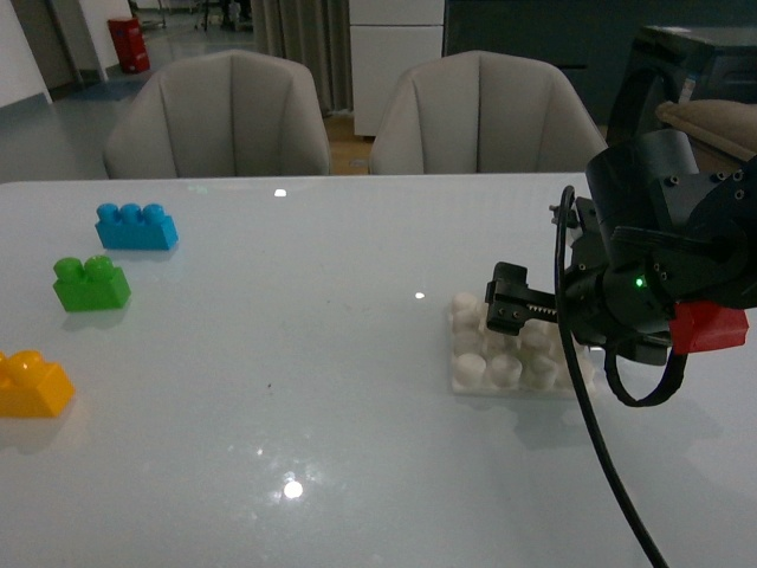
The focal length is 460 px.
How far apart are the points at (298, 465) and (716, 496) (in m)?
0.322
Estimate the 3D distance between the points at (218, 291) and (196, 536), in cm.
31.0
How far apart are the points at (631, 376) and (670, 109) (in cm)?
163.7
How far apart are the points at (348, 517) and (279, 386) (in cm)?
14.7
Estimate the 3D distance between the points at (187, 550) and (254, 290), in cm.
33.9
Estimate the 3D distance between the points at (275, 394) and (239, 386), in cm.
4.4
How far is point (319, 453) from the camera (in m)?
0.373
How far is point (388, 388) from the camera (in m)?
0.396
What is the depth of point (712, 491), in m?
0.352
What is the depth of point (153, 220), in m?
0.611
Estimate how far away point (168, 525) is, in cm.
33.1
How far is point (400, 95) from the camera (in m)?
0.973
